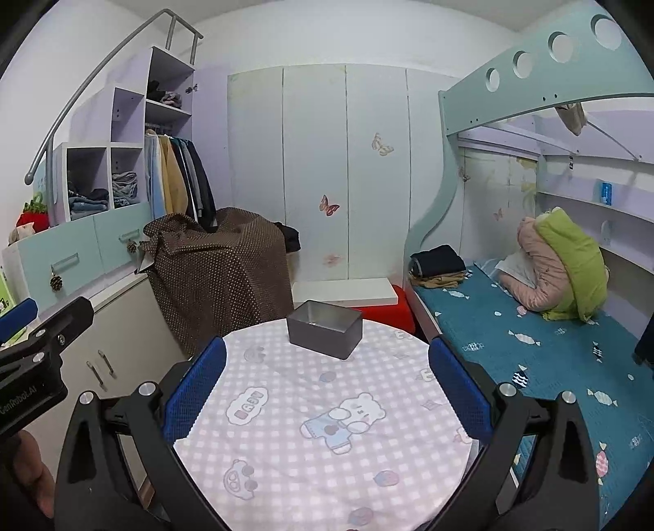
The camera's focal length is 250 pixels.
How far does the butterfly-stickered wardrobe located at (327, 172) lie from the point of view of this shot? 1.48 meters.
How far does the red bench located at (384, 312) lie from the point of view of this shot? 1.38 meters.
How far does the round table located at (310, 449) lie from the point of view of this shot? 0.29 meters.
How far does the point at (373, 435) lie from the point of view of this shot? 0.31 meters.
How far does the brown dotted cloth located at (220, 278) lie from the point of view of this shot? 0.88 meters.
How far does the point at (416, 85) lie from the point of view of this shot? 1.25 meters.
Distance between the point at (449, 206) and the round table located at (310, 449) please 1.62 meters.
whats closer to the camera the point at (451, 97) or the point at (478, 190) The point at (451, 97).
